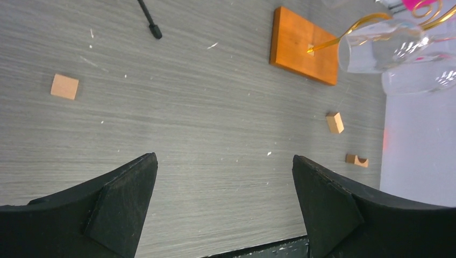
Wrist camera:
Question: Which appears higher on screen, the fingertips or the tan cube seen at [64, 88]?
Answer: the tan cube seen at [64, 88]

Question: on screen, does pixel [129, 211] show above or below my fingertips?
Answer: below

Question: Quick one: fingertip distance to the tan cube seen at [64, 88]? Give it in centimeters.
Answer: ~23.7 centimeters

